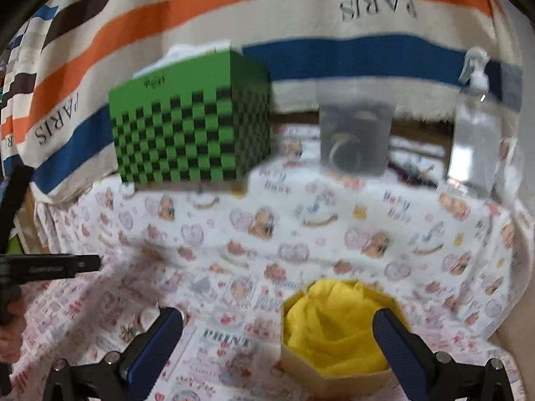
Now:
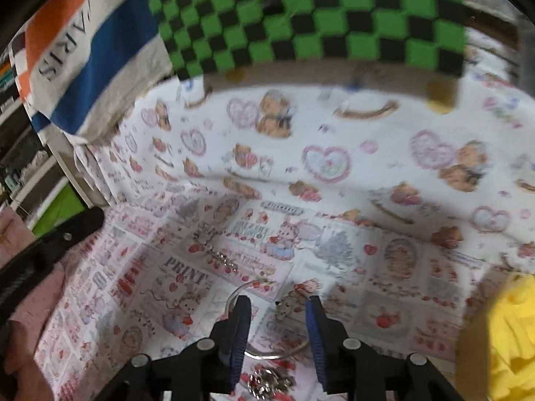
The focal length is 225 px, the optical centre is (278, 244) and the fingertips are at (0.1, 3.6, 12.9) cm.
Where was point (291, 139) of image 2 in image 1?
[175, 222]
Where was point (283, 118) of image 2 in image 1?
[170, 210]
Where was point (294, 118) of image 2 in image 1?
[176, 210]
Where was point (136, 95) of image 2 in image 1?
[94, 180]
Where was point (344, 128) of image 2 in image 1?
[198, 214]
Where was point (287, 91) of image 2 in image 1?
[171, 195]
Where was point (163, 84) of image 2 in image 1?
[112, 177]
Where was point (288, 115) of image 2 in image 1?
[172, 208]
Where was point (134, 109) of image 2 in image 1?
[91, 189]
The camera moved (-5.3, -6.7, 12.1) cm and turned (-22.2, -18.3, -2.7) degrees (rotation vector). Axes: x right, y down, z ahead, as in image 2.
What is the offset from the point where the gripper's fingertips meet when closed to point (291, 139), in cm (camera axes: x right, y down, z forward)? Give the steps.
Match in image 1: (175, 222)
Lens distortion: too large to triangulate
Depth ~ 14.7 cm
Right of the camera ~ 0.9 cm
Down from the camera ~ -7.4 cm
Offset = (right, down, depth) - fingertips = (0.9, -7.4, 14.7) - (0.1, 3.6, 12.9) = (0.8, -11.0, 1.8) cm
Between the fingers? no
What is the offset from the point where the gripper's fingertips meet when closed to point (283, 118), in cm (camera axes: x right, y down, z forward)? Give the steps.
Match in image 1: (170, 210)
Lens distortion: too large to triangulate
Depth ~ 13.6 cm
Right of the camera ~ 0.3 cm
Down from the camera ~ -8.5 cm
Offset = (right, down, depth) - fingertips = (0.3, -8.5, 13.6) - (0.1, 3.6, 12.9) = (0.2, -12.1, 0.7) cm
Between the fingers? no
